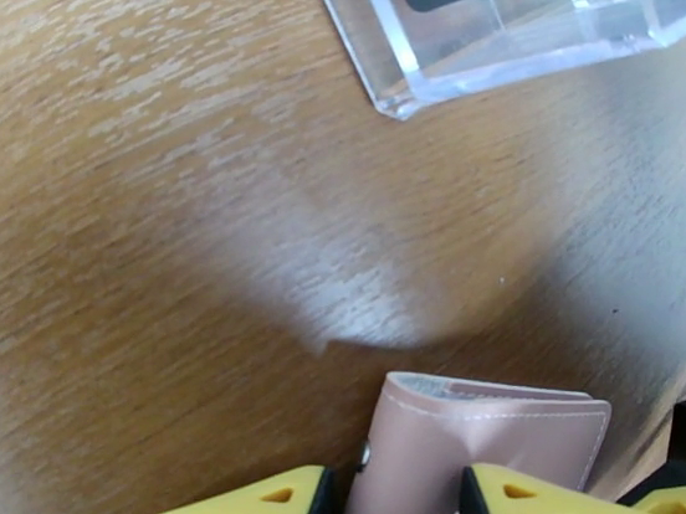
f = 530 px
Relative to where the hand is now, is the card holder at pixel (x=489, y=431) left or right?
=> right
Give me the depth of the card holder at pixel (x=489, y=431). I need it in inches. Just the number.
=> 3
